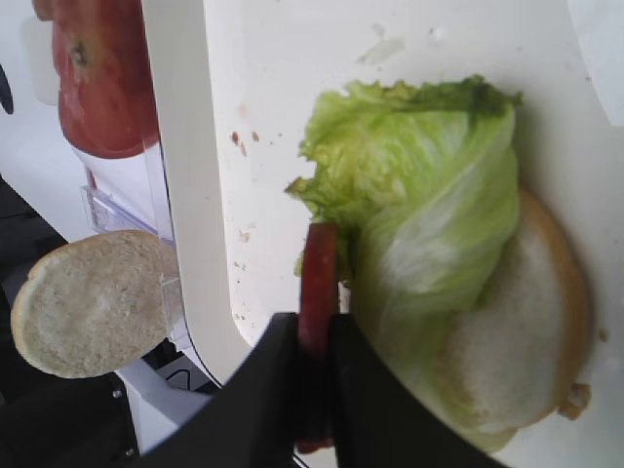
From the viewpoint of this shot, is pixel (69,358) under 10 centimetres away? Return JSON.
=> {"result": false}
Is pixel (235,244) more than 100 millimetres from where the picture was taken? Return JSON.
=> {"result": true}
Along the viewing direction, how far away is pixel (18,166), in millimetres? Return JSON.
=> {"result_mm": 556}
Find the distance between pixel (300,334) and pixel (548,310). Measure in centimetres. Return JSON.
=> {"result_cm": 6.2}
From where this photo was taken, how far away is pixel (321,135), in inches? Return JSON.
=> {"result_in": 5.3}
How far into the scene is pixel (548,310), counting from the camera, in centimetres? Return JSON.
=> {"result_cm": 11.7}
